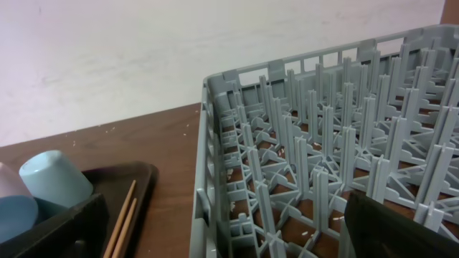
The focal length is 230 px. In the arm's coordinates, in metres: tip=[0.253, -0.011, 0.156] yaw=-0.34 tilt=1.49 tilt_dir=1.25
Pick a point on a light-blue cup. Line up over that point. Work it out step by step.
Light-blue cup: at (54, 175)
Where the gripper would land: below the picture
Gap right in the picture ≈ -0.281 m
Gap up in the picture ≈ 0.190 m
Picture right, in the arm's axes = (cos(yaw), sin(yaw)) = (cos(-0.34), sin(-0.34)) = (0.943, -0.333)
Picture up, in the arm's axes = (-sin(yaw), cos(yaw)) = (0.333, 0.943)
Move = gap right × picture right + gap up × picture up = -0.281 × (0.943, -0.333) + 0.190 × (0.333, 0.943) = (-0.202, 0.273) m
Goal = tip + move = (0.253, -0.011) + (-0.202, 0.273) = (0.051, 0.262) m
Length of the move = √((-0.202)² + 0.273²) = 0.340 m
Lined up before the move (within 0.02 m)? 0.340 ≥ 0.02, so no
